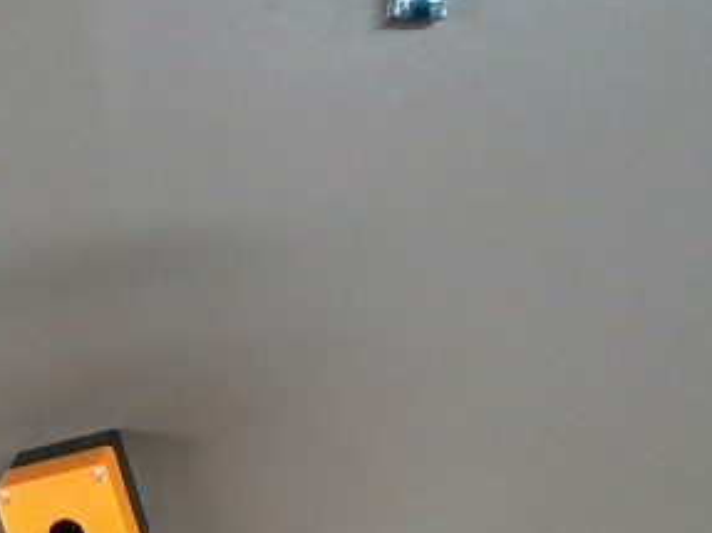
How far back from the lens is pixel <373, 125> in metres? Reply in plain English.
Estimated at 0.594 m.
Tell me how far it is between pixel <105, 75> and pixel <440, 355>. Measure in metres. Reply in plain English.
~0.274 m
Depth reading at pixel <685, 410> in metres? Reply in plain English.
Depth: 0.649 m.
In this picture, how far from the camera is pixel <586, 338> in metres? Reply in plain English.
0.634 m from the camera.
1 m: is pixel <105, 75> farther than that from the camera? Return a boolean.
false
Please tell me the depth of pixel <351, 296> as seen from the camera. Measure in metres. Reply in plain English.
Somewhere near 0.612 m.
